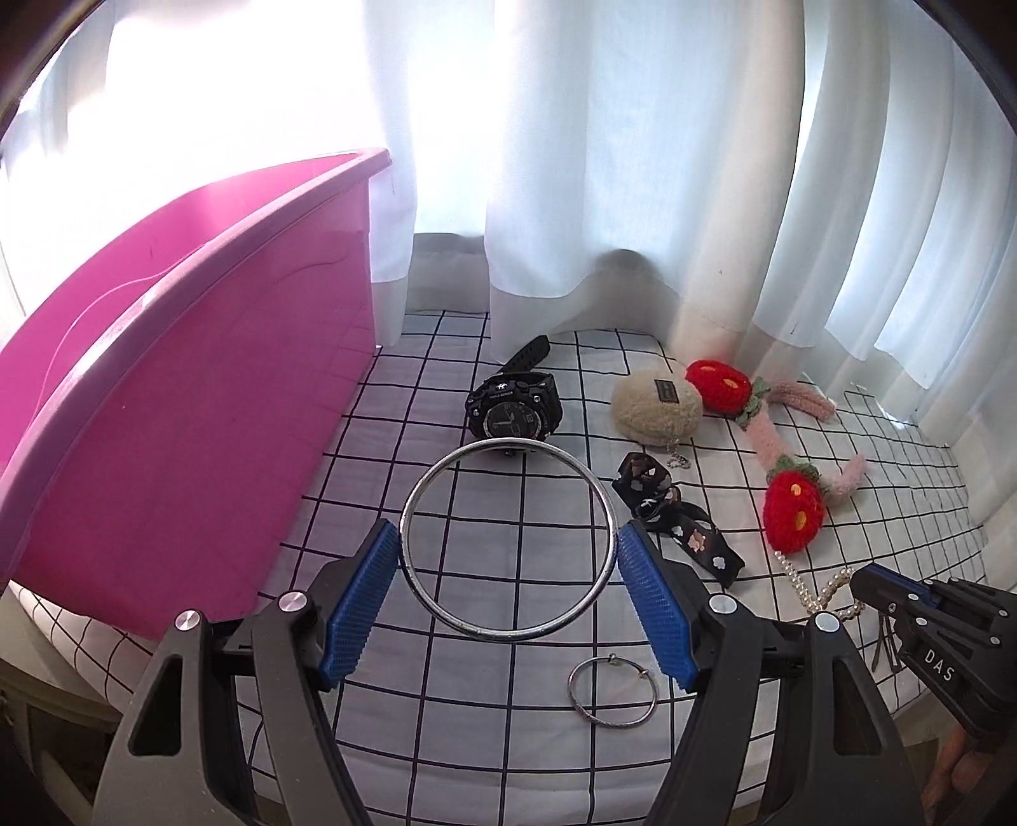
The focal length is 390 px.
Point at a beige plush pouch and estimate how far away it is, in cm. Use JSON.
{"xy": [659, 406], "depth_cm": 27.4}
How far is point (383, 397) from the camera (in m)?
0.313
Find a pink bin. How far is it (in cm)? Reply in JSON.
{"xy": [177, 380], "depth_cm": 10.7}
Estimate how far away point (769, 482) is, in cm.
27.4
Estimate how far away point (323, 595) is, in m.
0.074
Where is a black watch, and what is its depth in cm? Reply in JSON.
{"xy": [515, 412], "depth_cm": 26.0}
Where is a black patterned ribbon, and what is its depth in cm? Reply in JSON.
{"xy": [674, 527], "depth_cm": 24.2}
